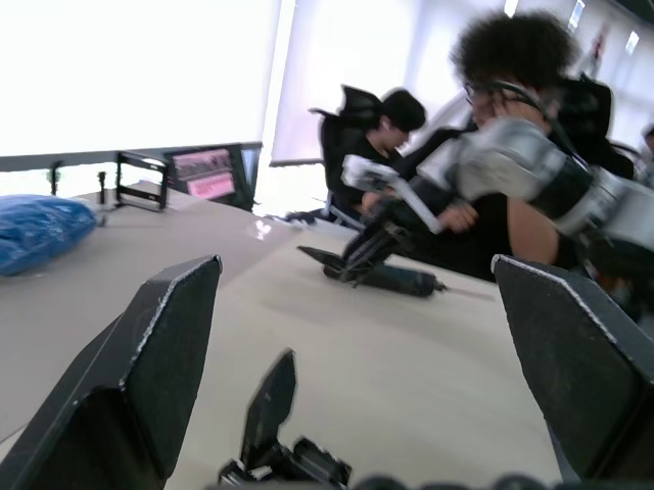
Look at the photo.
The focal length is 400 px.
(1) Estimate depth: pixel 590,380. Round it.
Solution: The camera is 3 in from pixel 590,380.
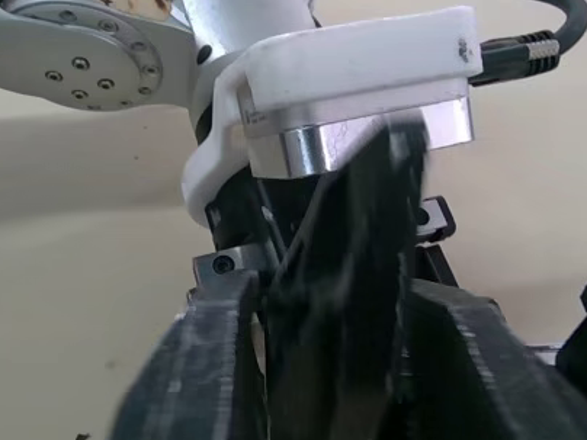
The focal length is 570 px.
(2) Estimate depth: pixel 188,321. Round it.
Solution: The camera is 3 in from pixel 188,321.
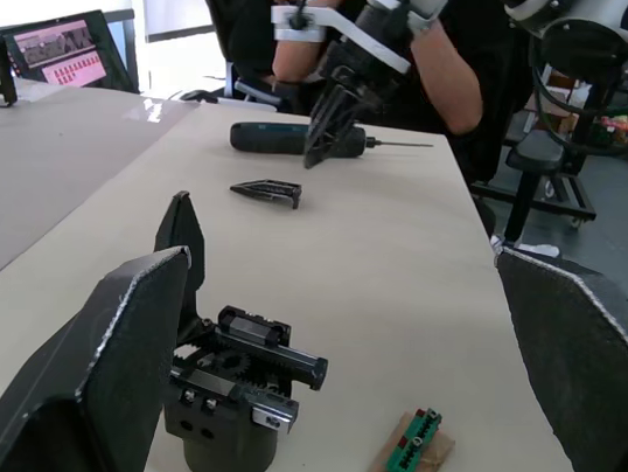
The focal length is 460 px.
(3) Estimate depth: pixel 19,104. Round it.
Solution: The camera is 25 in from pixel 19,104.
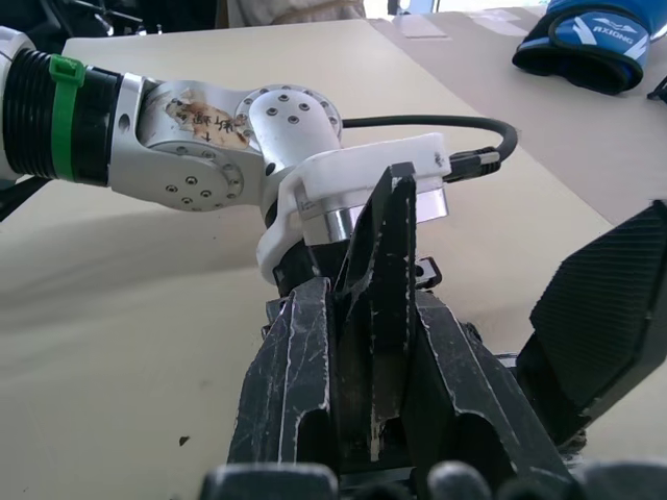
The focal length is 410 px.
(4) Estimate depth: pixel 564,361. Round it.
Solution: The camera is 4 in from pixel 564,361.
